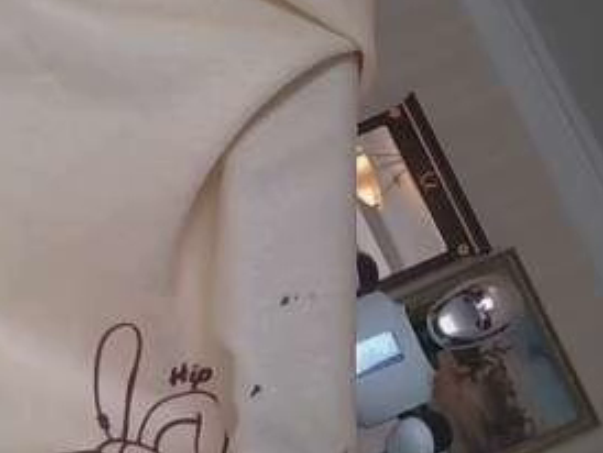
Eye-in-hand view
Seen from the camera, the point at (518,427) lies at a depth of 138.0 inches.
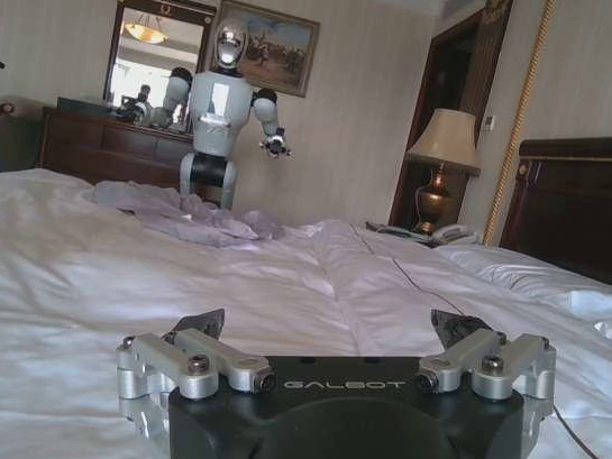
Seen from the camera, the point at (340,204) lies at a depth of 151.5 inches.
